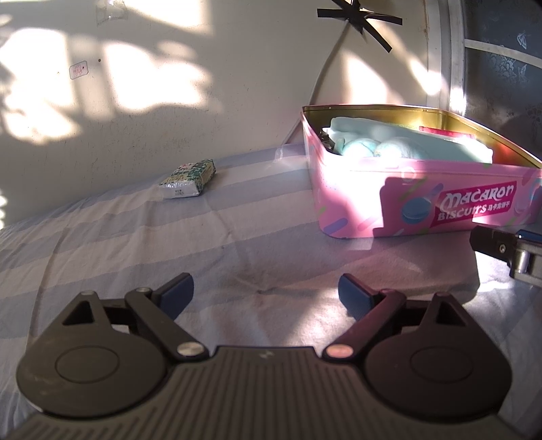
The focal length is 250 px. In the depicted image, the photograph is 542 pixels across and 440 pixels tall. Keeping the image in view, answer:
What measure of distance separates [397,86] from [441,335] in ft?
1.921

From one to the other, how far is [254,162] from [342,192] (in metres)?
0.218

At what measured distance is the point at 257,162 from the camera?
0.380 m

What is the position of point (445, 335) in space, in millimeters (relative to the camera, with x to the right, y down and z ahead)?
(55, 36, 56)

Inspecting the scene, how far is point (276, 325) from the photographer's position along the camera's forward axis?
0.472ft

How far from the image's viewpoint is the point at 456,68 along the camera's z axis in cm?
40.9

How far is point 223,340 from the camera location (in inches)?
5.41

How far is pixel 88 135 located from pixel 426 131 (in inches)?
20.97

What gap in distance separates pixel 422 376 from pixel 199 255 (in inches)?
7.40

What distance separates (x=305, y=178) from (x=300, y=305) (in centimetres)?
18.9

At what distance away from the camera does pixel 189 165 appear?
33.7 centimetres

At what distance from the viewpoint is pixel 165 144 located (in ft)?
1.253

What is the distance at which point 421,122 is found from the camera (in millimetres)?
405

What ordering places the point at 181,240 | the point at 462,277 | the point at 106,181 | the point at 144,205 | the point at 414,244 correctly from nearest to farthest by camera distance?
the point at 462,277, the point at 414,244, the point at 181,240, the point at 144,205, the point at 106,181

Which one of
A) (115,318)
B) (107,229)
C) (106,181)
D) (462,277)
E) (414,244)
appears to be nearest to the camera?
(115,318)

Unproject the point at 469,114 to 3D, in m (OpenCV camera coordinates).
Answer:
(0.518, -0.260, 0.444)

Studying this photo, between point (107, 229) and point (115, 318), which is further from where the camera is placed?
point (107, 229)

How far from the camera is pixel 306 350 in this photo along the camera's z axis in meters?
0.061

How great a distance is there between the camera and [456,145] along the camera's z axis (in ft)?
0.691

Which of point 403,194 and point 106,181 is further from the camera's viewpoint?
point 106,181

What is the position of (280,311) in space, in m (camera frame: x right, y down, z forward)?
(0.010, 0.059, 0.152)

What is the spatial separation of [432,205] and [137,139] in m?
0.409

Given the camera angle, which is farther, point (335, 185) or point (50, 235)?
point (50, 235)
